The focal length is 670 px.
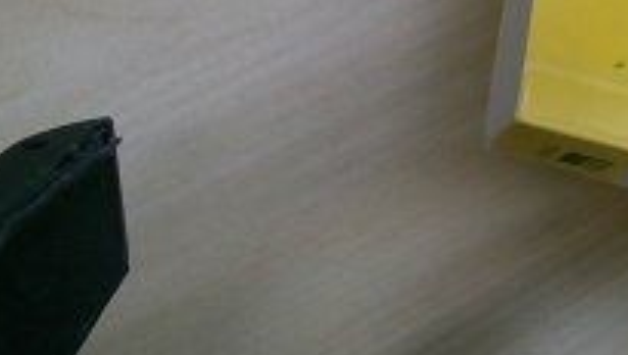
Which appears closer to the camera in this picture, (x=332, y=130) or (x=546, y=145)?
(x=546, y=145)

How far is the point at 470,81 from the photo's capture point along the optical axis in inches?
5.78

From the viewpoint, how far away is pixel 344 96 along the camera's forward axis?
0.14 metres

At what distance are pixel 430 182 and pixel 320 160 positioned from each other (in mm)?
23

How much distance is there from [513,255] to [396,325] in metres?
0.03

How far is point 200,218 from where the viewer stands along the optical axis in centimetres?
12.9

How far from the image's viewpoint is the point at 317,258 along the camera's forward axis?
13.0 centimetres

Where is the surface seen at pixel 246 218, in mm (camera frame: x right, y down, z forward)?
(-12, 8, 130)

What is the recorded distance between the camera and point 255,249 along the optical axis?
0.423 ft

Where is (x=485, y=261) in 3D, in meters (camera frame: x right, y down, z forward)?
(0.035, 0.017, 0.134)

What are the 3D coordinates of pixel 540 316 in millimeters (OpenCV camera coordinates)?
(45, 28, 132)

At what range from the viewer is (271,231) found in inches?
5.14

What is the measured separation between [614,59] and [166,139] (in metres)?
0.08

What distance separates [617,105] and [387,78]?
0.06 metres

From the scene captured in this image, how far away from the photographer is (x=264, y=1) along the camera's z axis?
0.479ft

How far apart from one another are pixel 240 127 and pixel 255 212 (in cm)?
1.8

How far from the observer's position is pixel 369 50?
146 mm

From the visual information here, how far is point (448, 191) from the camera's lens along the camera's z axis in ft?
0.45

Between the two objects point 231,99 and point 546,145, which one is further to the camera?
point 231,99

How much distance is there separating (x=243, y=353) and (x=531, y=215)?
0.211 ft
